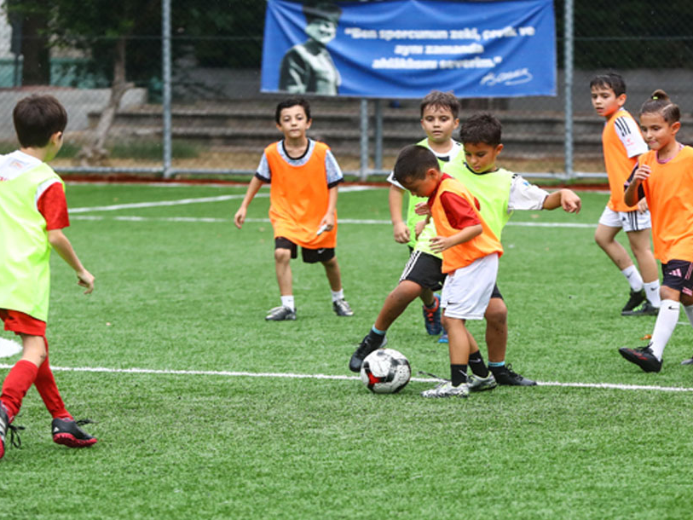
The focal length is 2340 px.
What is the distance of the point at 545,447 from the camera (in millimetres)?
9332

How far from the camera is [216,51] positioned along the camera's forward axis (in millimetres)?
39758

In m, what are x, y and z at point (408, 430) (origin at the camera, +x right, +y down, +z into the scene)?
(0.26, 0.73, 9.94)

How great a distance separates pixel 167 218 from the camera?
2788 cm

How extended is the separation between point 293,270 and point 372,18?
1371 cm

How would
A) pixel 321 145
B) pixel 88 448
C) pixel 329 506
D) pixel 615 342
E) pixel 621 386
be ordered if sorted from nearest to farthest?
pixel 329 506, pixel 88 448, pixel 621 386, pixel 615 342, pixel 321 145

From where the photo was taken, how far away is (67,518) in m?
7.76

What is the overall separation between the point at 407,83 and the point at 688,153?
21.7m

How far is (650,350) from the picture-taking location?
12.1 metres

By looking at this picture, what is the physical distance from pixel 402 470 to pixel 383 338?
380 cm

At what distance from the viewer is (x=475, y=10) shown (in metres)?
33.3

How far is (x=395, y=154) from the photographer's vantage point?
4115 cm

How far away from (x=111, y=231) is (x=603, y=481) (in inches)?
698

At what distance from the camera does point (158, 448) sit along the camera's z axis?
9458 millimetres

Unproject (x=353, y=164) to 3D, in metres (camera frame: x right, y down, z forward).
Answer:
(0.12, -1.60, 39.50)

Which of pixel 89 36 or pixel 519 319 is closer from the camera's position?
pixel 519 319

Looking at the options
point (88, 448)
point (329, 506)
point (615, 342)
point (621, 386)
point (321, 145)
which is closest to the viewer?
point (329, 506)

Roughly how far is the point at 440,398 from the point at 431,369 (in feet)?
4.90

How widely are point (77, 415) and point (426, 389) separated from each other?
6.30 feet

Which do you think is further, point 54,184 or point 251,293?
point 251,293

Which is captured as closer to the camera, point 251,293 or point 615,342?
point 615,342

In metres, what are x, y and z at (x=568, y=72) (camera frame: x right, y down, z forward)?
(3.08, -2.59, 32.33)

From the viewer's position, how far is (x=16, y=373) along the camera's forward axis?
915 cm
